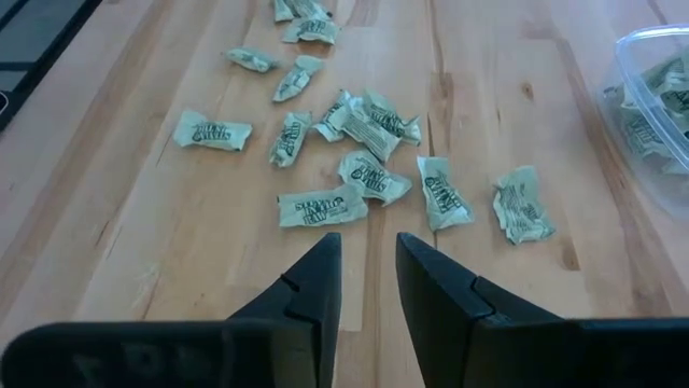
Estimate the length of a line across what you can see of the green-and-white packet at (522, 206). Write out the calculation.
Real size ≈ 3.1 cm
Endpoints: (497, 215), (539, 201)
Size in pixels = √((539 − 497)² + (215 − 201)²) = 44 px
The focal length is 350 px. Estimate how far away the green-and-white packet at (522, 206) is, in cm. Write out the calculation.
Depth = focal length × real size ÷ size in pixels = 350 × 3.1 ÷ 44 = 24.7 cm
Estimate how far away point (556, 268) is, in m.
0.211
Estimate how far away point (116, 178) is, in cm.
26.5
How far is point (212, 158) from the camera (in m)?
0.269
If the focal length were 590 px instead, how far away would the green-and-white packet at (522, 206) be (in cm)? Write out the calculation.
Depth = focal length × real size ÷ size in pixels = 590 × 3.1 ÷ 44 = 41.6 cm
